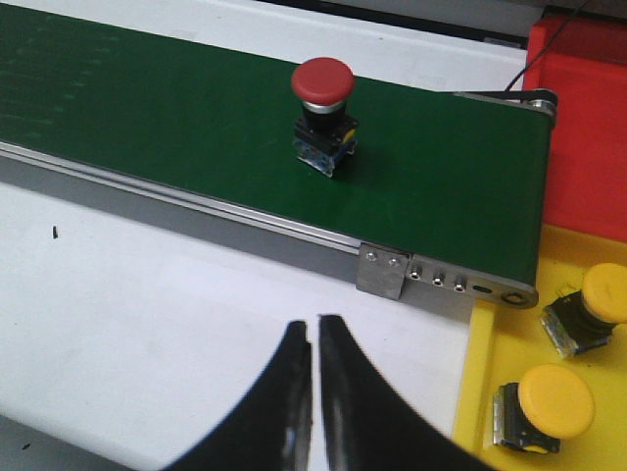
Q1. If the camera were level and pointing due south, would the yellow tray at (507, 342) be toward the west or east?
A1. west

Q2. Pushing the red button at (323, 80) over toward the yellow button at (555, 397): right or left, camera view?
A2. right

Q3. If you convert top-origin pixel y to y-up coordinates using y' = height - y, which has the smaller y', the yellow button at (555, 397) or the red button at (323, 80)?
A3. the yellow button

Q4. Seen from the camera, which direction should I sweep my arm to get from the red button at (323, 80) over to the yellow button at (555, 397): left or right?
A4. right

